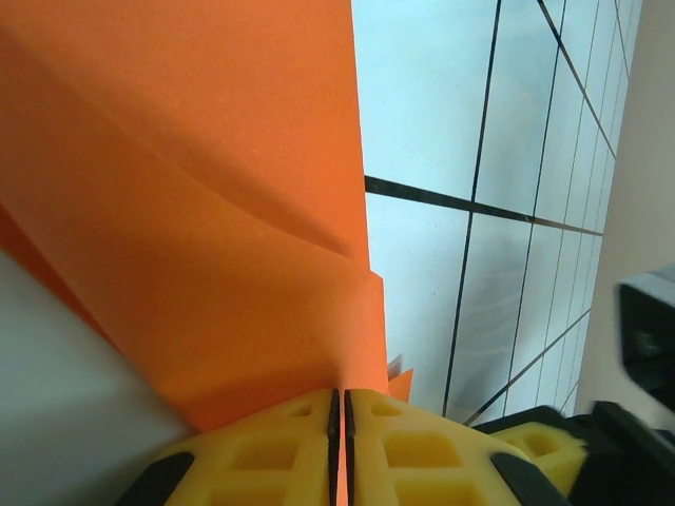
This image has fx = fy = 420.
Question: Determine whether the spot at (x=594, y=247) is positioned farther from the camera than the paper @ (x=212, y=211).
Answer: yes

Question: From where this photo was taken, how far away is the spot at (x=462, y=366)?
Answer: roughly 18.1 cm

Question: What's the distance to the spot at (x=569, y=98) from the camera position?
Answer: roughly 27.1 cm

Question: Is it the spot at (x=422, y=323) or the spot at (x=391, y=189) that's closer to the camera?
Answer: the spot at (x=391, y=189)

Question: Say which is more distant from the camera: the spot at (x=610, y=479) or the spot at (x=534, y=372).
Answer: the spot at (x=534, y=372)

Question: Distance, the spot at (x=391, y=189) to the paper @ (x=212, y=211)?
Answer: roughly 5.9 cm

